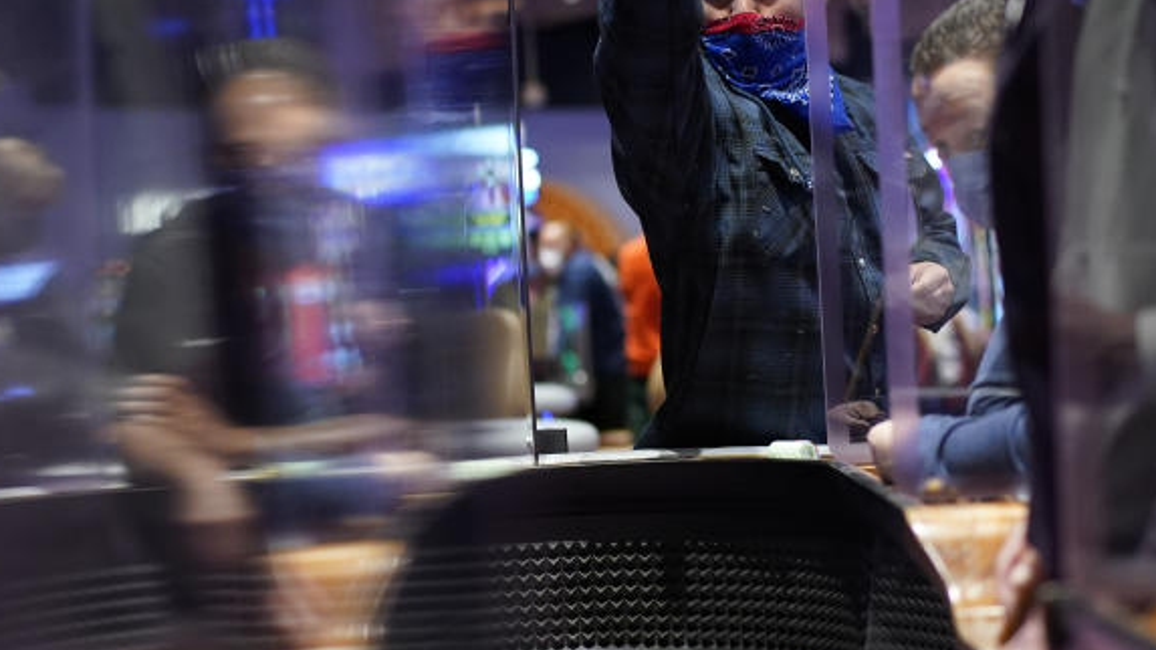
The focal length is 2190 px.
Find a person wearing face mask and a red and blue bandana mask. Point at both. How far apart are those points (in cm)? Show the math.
Person wearing face mask: at (739, 154), depth: about 397.2 cm
Red and blue bandana mask: at (769, 63), depth: about 405.2 cm
Gap in the image plane: about 18.3 cm
Depth gap = 405.2 - 397.2 = 8.0 cm
Straight-line distance = sqrt(gap in the image plane^2 + depth gap^2) = sqrt(18.3^2 + 8.0^2) = 20.0 cm
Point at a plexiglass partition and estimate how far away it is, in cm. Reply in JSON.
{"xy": [961, 59], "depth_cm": 303.3}
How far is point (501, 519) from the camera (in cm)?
358.5
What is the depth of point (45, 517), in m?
2.648
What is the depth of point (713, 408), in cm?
391.6
